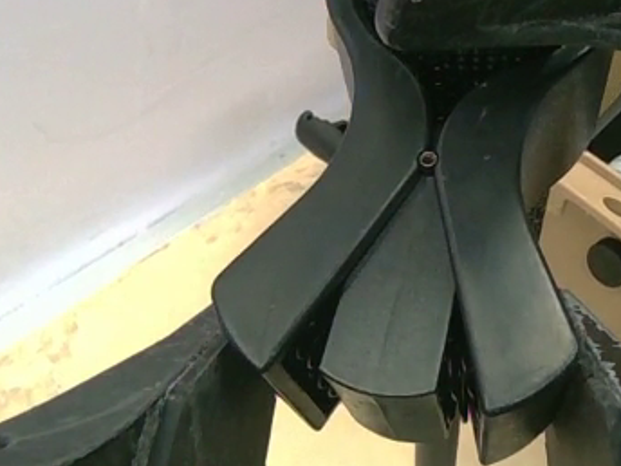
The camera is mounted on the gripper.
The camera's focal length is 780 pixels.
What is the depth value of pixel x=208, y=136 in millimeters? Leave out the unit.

562

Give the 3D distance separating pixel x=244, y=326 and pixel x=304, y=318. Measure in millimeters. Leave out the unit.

8

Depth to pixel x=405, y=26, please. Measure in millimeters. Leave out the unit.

92

